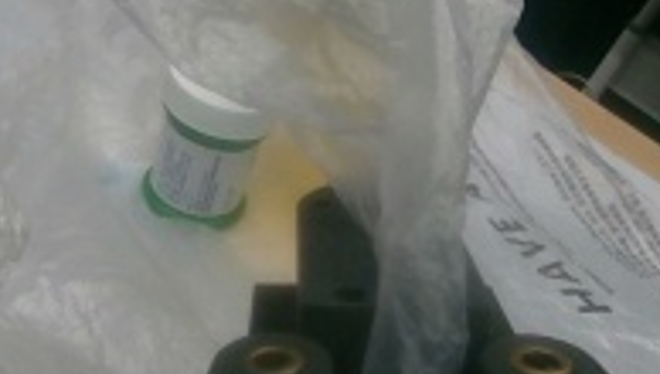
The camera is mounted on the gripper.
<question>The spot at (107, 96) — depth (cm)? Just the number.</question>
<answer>29.9</answer>
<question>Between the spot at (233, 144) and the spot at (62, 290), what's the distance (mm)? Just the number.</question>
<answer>72</answer>
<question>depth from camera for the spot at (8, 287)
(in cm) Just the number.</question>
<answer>21.4</answer>
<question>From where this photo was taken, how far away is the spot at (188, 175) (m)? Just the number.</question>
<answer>0.253</answer>
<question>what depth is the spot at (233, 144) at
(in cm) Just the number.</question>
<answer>24.7</answer>
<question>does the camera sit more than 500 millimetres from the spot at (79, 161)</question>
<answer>Nope.</answer>
